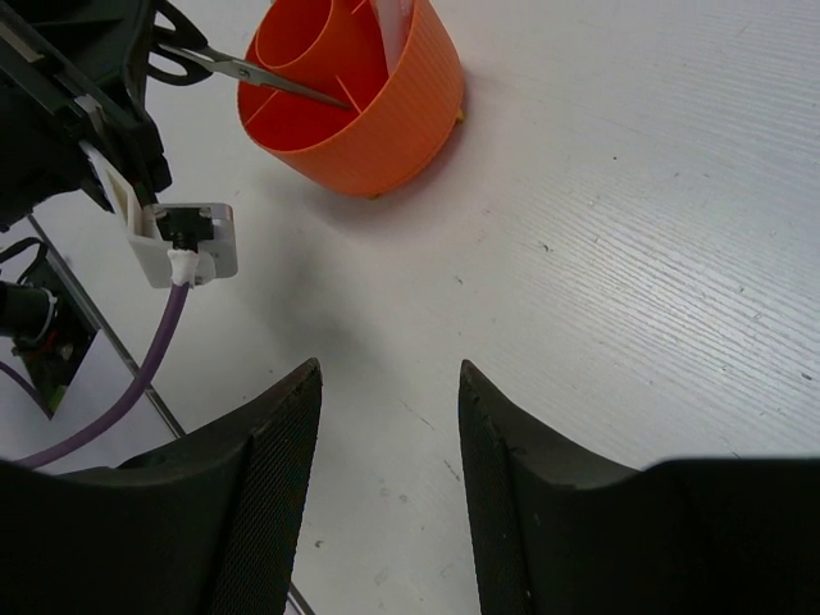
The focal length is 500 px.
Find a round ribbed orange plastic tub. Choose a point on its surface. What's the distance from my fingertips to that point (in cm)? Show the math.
Where the fingertips would meet: at (388, 371), depth ~ 14.9 cm
Round ribbed orange plastic tub: at (360, 150), depth ~ 31.2 cm
Forward = object depth - fingertip depth = 31.2 - 14.9 = 16.3 cm
Right of the fingertips ~ -2.5 cm
Down from the fingertips ~ -11.9 cm
Straight-line distance = sqrt(forward**2 + right**2 + down**2) = sqrt(16.3**2 + (-2.5)**2 + (-11.9)**2) = 20.3 cm
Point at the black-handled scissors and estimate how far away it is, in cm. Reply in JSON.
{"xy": [183, 44], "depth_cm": 31.0}
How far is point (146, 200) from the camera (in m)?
0.255
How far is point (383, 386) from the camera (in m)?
0.355
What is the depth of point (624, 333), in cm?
28.4
